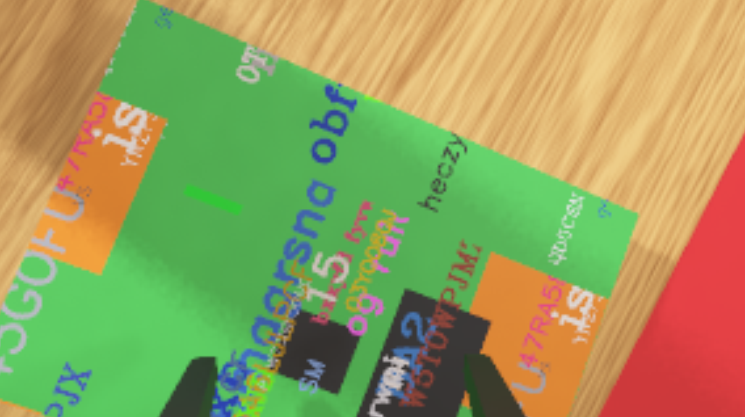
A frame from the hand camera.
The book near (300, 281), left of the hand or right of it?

Left.

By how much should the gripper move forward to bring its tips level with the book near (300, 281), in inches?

1.4 inches.

